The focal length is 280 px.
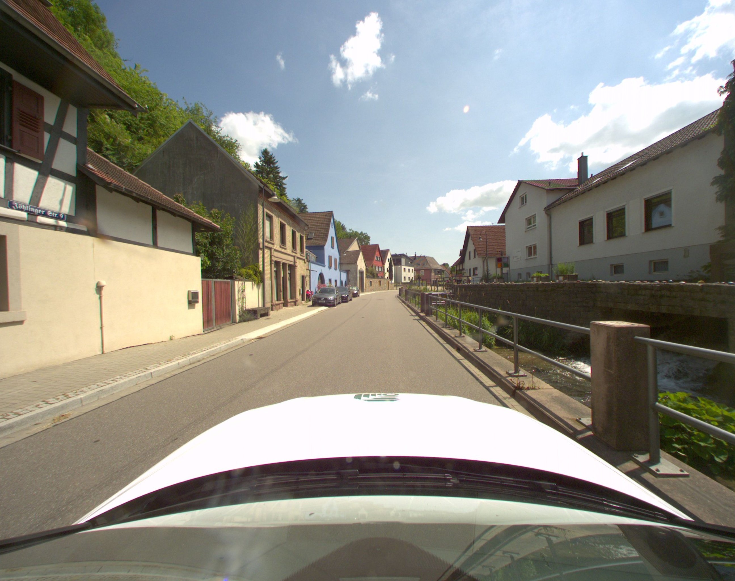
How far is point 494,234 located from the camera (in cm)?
4054

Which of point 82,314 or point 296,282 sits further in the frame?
point 296,282

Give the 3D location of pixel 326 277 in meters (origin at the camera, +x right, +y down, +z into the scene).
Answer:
(-5.80, -1.39, 34.90)

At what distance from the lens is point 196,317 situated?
927cm

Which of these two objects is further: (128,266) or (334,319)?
(334,319)

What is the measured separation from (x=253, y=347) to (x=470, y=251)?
41.4 metres

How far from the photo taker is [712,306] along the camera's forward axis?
5343 millimetres

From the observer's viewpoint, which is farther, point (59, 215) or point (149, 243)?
point (149, 243)

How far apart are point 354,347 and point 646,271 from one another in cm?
1704

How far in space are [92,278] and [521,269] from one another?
30.7 m

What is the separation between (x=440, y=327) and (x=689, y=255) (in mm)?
12848

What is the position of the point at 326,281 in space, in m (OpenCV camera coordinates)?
(-5.82, -0.94, 34.60)

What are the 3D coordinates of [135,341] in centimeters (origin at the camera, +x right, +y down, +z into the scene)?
(-585, 129, 679)

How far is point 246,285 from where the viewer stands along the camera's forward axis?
44.0 feet

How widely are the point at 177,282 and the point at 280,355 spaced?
457cm

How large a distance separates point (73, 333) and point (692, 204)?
21878 millimetres

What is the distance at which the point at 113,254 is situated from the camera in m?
6.24

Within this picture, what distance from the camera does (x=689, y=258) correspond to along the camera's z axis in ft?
41.4

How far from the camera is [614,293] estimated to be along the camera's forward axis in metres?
7.59

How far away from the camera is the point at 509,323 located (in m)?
10.5

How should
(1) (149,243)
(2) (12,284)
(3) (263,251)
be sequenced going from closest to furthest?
(2) (12,284) → (1) (149,243) → (3) (263,251)

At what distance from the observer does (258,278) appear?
14870mm

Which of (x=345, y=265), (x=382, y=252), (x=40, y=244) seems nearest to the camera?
(x=40, y=244)
